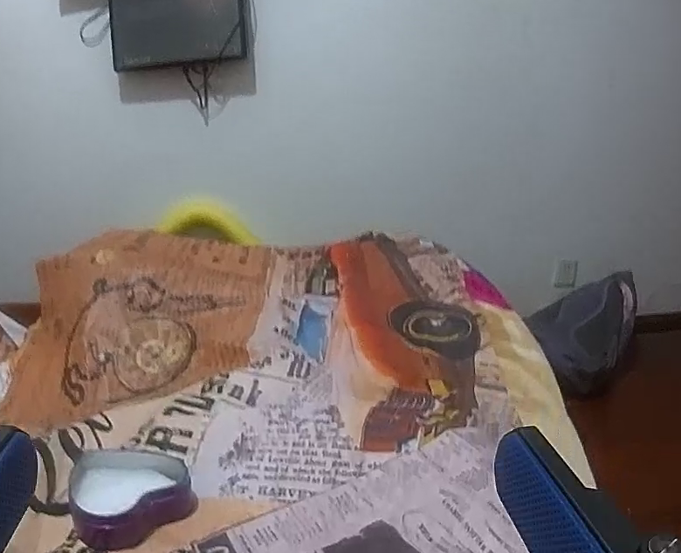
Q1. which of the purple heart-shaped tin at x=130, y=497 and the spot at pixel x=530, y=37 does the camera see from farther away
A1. The spot at pixel x=530, y=37 is deeper.

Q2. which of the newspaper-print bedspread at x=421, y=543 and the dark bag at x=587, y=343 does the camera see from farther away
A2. The dark bag is deeper.

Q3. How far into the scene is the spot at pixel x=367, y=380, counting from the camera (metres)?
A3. It's about 0.706 m away.

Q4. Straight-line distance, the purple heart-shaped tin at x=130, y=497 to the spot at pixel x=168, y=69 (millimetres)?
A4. Close to 1390 mm.

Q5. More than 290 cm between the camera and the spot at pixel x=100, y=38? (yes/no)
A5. No.

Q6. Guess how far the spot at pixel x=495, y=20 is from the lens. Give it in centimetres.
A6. It's 146.6 cm away.

